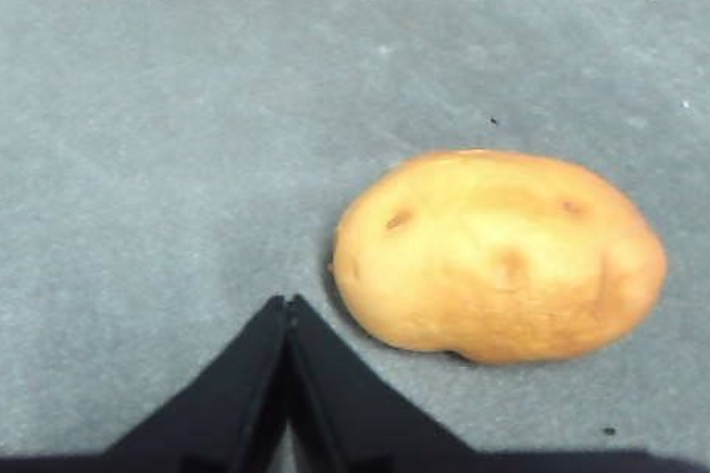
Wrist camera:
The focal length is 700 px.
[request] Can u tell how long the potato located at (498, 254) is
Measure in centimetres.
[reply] 9.4 centimetres
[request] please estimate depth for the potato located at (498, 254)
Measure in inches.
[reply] 7.4 inches
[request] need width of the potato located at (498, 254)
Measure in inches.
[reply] 2.5 inches
